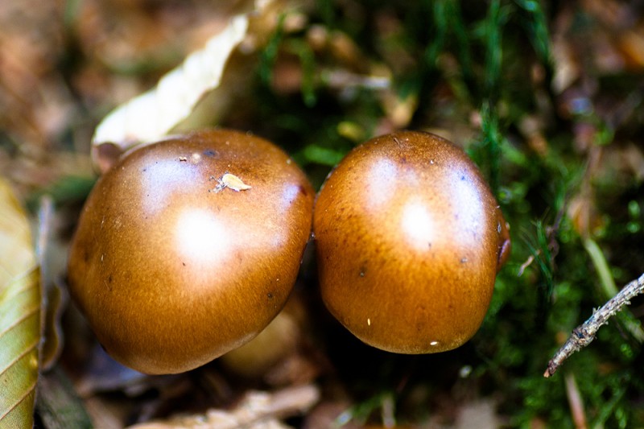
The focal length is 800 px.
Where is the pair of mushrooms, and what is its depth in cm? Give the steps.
Location: (252, 236)
Edges: (72, 258), (506, 233)
Size in pixels = sqrt((506 - 72)**2 + (258 - 233)**2) = 435 px
Actual size ~ 6.7 cm
Depth = focal length * actual size / size in pixels = 800 * 6.7 / 435 = 12.3 cm
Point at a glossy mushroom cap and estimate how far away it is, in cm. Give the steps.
Location: (189, 249)
Edges: (100, 338), (283, 152)
Size in pixels = sqrt((283 - 100)**2 + (338 - 152)**2) = 261 px
Actual size ~ 4.0 cm
Depth = focal length * actual size / size in pixels = 800 * 4.0 / 261 = 12.3 cm
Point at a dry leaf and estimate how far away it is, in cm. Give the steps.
Location: (172, 92)
Edges: (95, 160), (246, 28)
Size in pixels = sqrt((246 - 95)**2 + (160 - 28)**2) = 201 px
Actual size ~ 3.8 cm
Depth = focal length * actual size / size in pixels = 800 * 3.8 / 201 = 15.1 cm
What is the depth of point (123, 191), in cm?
12.8
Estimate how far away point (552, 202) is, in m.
0.149
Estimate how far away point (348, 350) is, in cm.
15.4
